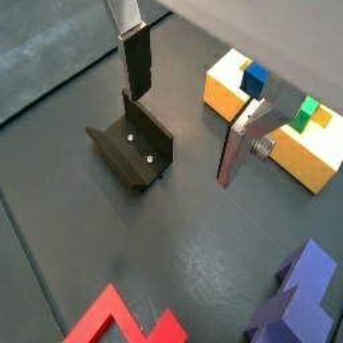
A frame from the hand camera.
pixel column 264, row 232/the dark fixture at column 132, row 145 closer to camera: pixel column 264, row 232
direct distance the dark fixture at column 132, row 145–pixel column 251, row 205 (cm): 21
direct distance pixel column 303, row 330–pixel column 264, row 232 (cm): 15
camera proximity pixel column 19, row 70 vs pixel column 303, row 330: pixel column 303, row 330
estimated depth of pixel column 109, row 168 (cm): 35
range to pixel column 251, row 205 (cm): 32
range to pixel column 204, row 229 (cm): 31
